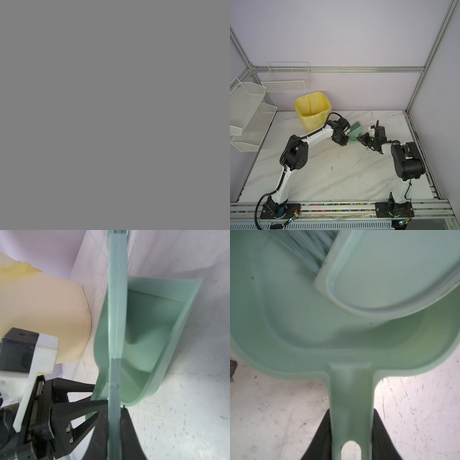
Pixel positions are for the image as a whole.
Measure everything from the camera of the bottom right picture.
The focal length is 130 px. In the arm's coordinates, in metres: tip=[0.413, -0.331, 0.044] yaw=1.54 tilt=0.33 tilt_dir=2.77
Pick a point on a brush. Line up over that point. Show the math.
Brush: at (391, 270)
Spot straight below the gripper: (351, 418)
Error right in the picture ≈ 0.017 m
Error up in the picture ≈ 0.088 m
Picture right, in the arm's axes = (cos(yaw), sin(yaw)) = (cos(1.54), sin(1.54)) = (0.031, 1.000)
Picture up, in the arm's axes = (-sin(yaw), cos(yaw)) = (-1.000, 0.031)
Move = error right × picture right + error up × picture up = 0.017 × (0.031, 1.000) + 0.088 × (-1.000, 0.031) = (-0.087, 0.020) m
Goal = tip + move = (0.413, -0.331) + (-0.087, 0.020) = (0.326, -0.311) m
Length of the move = √((-0.087)² + 0.020²) = 0.089 m
Lined up already (within 0.02 m)? 0.089 ≥ 0.02, so no
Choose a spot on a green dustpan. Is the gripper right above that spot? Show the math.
Green dustpan: at (311, 325)
Spot straight below the gripper: (351, 418)
Error right in the picture ≈ -0.028 m
Error up in the picture ≈ 0.062 m
Picture right, in the arm's axes = (cos(yaw), sin(yaw)) = (cos(1.54), sin(1.54)) = (0.031, 1.000)
Picture up, in the arm's axes = (-sin(yaw), cos(yaw)) = (-1.000, 0.031)
Move = error right × picture right + error up × picture up = -0.028 × (0.031, 1.000) + 0.062 × (-1.000, 0.031) = (-0.063, -0.026) m
Goal = tip + move = (0.413, -0.331) + (-0.063, -0.026) = (0.350, -0.357) m
Length of the move = √((-0.063)² + (-0.026)²) = 0.068 m
Lined up (within 0.02 m)? 0.068 ≥ 0.02, so no
